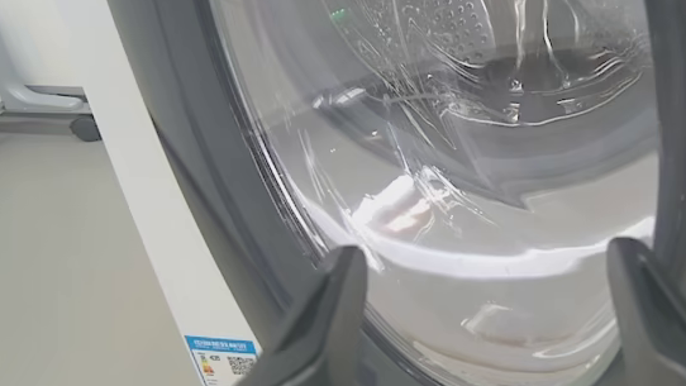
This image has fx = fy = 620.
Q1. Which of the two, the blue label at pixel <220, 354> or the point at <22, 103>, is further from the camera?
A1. The point at <22, 103>.

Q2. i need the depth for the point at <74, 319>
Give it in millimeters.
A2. About 888 mm.

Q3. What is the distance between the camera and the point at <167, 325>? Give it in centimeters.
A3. About 85.3 cm.

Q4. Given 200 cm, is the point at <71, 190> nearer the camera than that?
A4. Yes.

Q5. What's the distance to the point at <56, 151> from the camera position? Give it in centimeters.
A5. About 130.0 cm.

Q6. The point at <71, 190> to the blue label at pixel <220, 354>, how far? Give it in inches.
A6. About 25.6 in.

